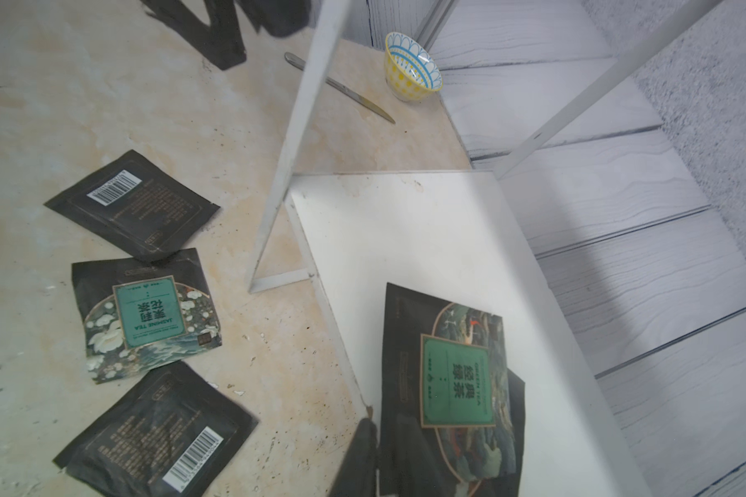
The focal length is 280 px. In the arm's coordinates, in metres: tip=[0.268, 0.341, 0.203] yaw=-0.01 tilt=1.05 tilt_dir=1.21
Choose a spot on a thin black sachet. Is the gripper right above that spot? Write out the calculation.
Thin black sachet: pixel (128, 202)
Spot straight below the gripper: (376, 423)
Gap right in the picture ≈ -0.155 m
Gap up in the picture ≈ 0.155 m
Picture right, in the arm's axes = (cos(yaw), sin(yaw)) = (cos(-0.01), sin(-0.01)) = (1.000, -0.010)
Picture up, in the arm's axes = (-sin(yaw), cos(yaw)) = (0.010, 1.000)
Move = gap right × picture right + gap up × picture up = -0.155 × (1.000, -0.010) + 0.155 × (0.010, 1.000) = (-0.153, 0.157) m
Target = tip + move = (0.268, 0.341) + (-0.153, 0.157) = (0.115, 0.498) m
Distance to move = √((-0.153)² + 0.157²) = 0.219 m
Lined up (within 0.02 m)? 0.219 ≥ 0.02, so no
